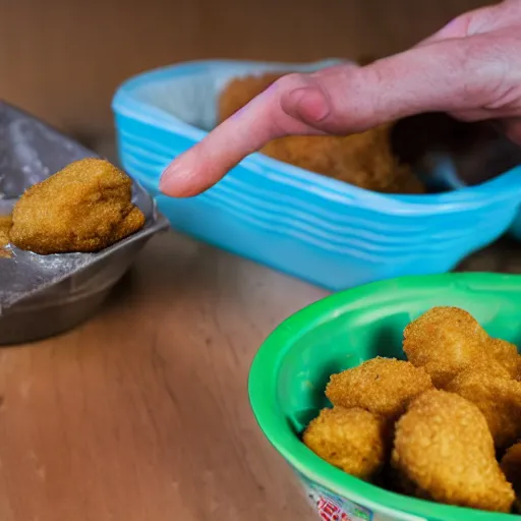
the breaded chicken nugget at (76, 210), width
A rough figure will do.
29 mm

The breaded chicken nugget at (76, 210) is how far from the camera? A rough figure will do.
381 mm

